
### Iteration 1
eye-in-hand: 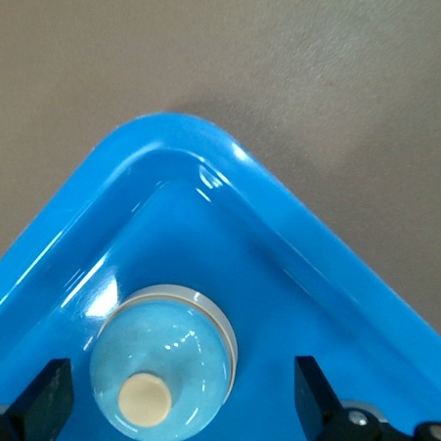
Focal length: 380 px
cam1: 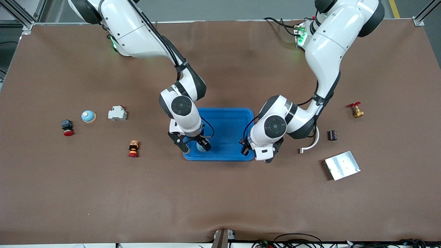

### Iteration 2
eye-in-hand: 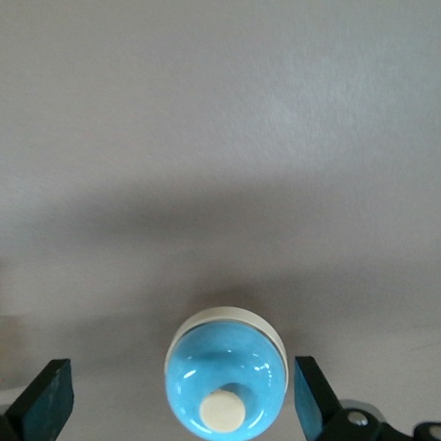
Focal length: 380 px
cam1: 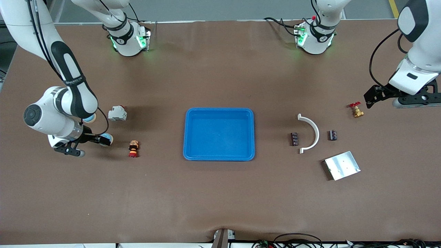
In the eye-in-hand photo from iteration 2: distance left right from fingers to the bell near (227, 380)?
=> Right 2.0 centimetres
